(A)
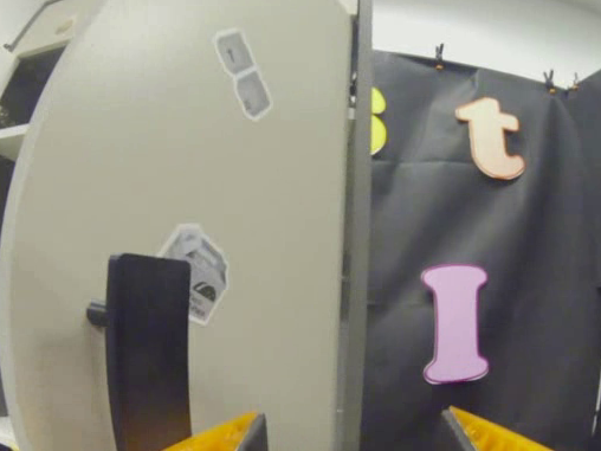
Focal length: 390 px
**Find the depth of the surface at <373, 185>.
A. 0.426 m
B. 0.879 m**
B

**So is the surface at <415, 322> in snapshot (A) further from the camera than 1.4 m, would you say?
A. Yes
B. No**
B

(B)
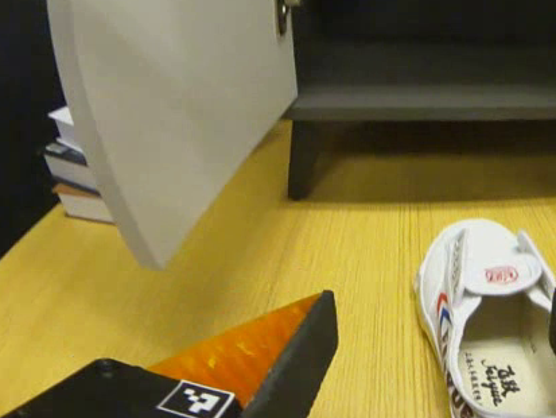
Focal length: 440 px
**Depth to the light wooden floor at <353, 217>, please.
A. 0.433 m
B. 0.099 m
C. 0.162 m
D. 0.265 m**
A

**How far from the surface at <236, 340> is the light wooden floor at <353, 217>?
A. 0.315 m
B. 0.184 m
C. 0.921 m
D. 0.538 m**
A

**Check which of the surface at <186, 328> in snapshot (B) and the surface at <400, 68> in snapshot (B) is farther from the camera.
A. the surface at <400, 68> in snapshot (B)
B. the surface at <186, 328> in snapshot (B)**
A

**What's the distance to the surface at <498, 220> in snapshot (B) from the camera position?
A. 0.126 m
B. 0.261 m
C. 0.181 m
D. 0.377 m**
D

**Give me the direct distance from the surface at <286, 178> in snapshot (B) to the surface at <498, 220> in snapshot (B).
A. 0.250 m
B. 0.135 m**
A

